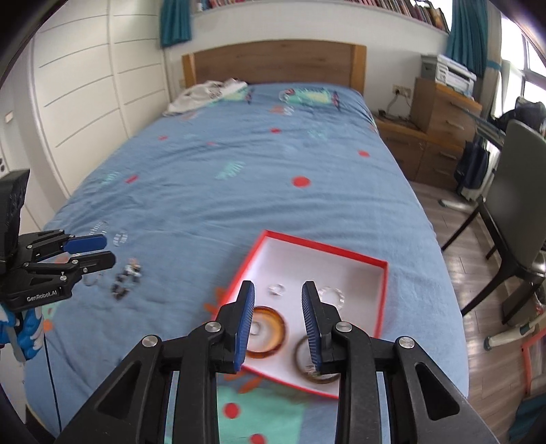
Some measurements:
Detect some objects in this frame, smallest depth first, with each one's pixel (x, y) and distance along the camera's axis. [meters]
1. small silver ring: [277, 289], 0.310 m
2. white red-rimmed box: [278, 265], 0.339 m
3. white cloth: [198, 96], 1.195 m
4. wooden drawer cabinet: [437, 165], 1.245 m
5. wooden drawer cabinet: [407, 151], 1.264 m

